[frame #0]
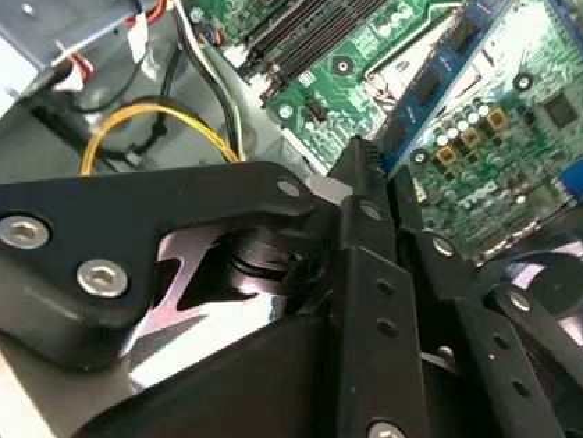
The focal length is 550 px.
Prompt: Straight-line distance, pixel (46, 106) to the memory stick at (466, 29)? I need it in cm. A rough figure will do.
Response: Straight line: 27 centimeters.

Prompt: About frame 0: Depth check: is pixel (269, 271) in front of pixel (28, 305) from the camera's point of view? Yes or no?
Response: no

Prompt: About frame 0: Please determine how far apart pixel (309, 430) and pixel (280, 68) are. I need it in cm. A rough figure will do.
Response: Roughly 26 centimeters in a straight line.

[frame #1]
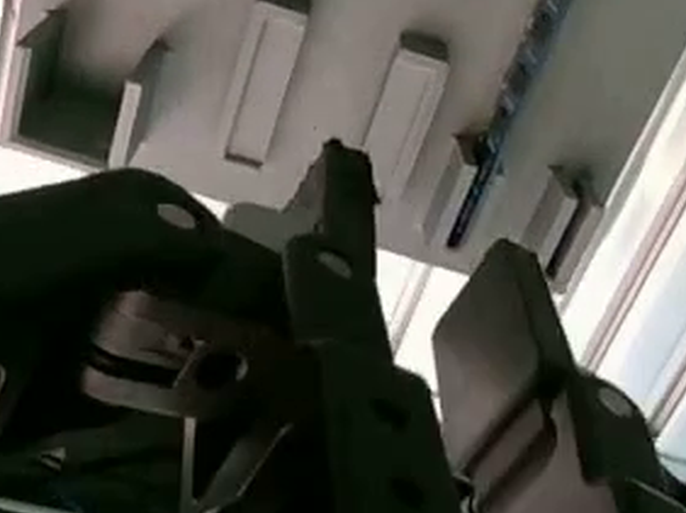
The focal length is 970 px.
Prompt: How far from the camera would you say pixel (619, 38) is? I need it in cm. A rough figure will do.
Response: I'd say 31 centimeters.

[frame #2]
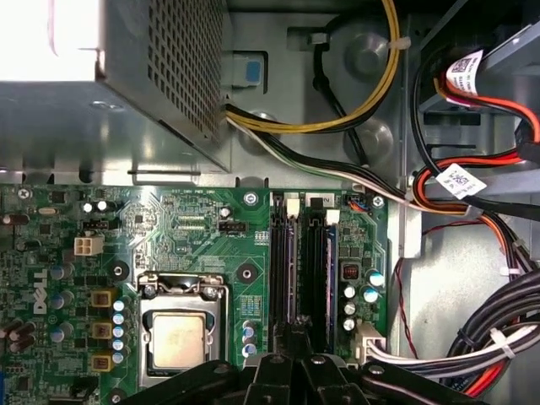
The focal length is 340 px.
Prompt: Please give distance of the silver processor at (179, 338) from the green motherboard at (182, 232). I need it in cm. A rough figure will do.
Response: ~6 centimeters

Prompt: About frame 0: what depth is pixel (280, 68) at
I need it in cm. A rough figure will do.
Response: About 31 centimeters from the camera.

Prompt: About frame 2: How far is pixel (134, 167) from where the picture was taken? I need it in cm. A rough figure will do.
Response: It's 18 centimeters away.

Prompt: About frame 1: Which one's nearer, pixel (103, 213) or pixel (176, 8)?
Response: Pixel (103, 213) is closer to the camera.

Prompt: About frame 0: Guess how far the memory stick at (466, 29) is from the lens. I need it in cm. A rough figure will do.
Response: About 15 centimeters from the camera.

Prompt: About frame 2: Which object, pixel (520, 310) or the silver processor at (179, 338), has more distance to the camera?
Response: the silver processor at (179, 338)

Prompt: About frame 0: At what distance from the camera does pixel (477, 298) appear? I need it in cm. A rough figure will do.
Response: I'd say 11 centimeters.

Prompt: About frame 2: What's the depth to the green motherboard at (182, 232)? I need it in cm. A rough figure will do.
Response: The depth is 19 centimeters.

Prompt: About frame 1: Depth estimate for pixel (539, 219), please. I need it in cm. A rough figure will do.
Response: Its depth is about 33 centimeters.

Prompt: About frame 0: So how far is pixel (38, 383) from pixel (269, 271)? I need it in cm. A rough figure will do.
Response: Around 5 centimeters.

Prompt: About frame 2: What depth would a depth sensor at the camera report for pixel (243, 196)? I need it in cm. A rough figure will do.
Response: The depth is 19 centimeters.

